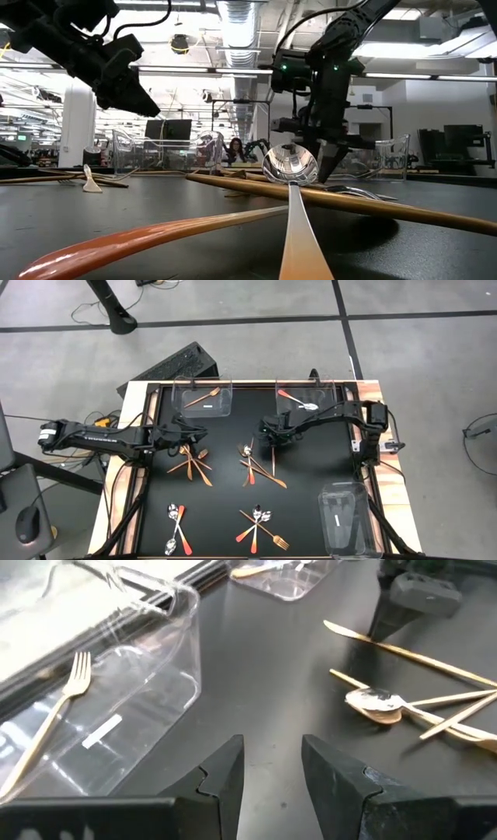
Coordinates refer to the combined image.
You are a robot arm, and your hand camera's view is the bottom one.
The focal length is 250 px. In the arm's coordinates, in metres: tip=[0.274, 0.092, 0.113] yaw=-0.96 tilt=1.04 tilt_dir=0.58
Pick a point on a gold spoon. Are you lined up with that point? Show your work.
Gold spoon: pixel (376, 704)
Where the gripper would land if lowered straight down: (258, 821)
Offset right in the image ≈ 0.124 m
Offset up in the image ≈ 0.109 m
Image right, in the arm's axes = (cos(yaw), sin(yaw)) = (cos(-0.96), sin(-0.96)) = (0.574, -0.819)
Image up, in the arm's axes = (-sin(yaw), cos(yaw)) = (0.819, 0.574)
Move = offset right × image right + offset up × image up = 0.124 × (0.574, -0.819) + 0.109 × (0.819, 0.574) = (0.160, -0.039) m
Goal = tip + move = (0.274, 0.092) + (0.160, -0.039) = (0.434, 0.053) m
Length of the move = √(0.160² + (-0.039)²) = 0.165 m
Lined up (within 0.02 m)? 0.165 ≥ 0.02, so no
